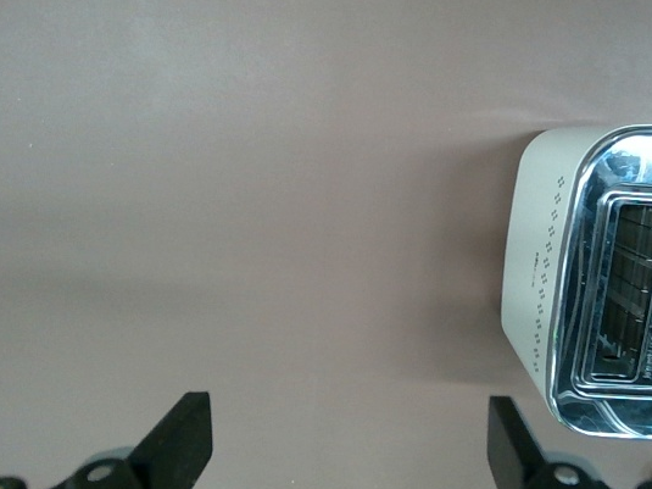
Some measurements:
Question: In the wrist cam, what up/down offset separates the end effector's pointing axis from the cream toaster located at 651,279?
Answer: Up 0.4 cm

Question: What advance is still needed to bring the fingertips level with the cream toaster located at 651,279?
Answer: 18.6 cm

